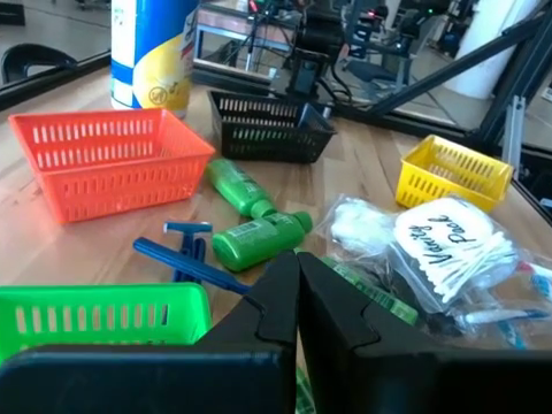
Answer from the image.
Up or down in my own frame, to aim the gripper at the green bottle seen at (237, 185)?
Down
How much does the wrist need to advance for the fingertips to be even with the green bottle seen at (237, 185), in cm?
26.9 cm
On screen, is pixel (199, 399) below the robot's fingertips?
Yes
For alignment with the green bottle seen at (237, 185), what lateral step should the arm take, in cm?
Left by 3.6 cm
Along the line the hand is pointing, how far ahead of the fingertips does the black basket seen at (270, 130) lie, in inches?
14.4 in
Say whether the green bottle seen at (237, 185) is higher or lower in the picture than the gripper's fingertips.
Higher
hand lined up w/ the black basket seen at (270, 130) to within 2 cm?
Yes
